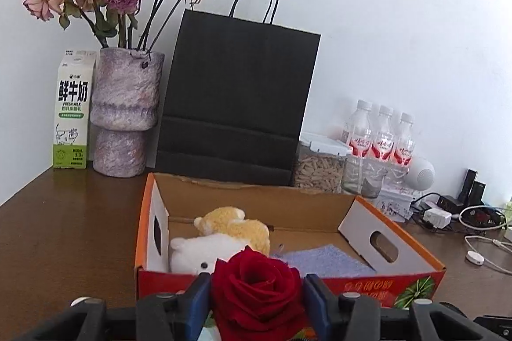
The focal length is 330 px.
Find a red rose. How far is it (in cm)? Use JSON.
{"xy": [256, 291], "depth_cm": 12.7}
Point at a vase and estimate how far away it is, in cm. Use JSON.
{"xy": [128, 75], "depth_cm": 51.0}
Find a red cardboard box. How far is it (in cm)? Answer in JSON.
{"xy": [302, 218], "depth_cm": 51.2}
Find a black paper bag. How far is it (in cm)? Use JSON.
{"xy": [238, 87], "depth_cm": 56.1}
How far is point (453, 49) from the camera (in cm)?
68.0
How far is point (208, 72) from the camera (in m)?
0.544
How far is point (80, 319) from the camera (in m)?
0.082
